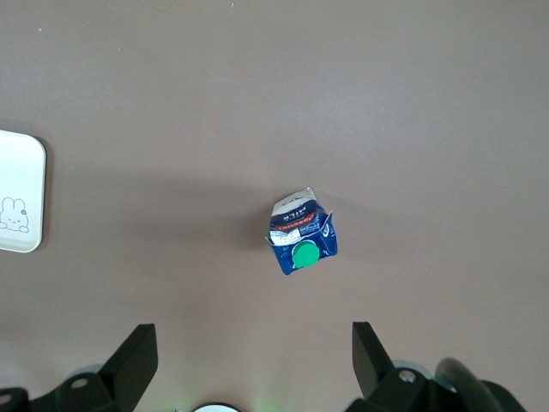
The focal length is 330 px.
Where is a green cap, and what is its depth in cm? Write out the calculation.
Position in the image: (305, 253)
Endpoints: (293, 256), (319, 251)
Apparent size = √((319 − 293)² + (256 − 251)²) = 26 px
Physical size ≈ 3.2 cm
Distance = focal length × physical size / apparent size = 330 × 3.2 / 26 = 40.6 cm
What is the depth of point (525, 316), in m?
0.623
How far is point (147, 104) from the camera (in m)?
0.570
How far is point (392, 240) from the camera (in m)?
0.603
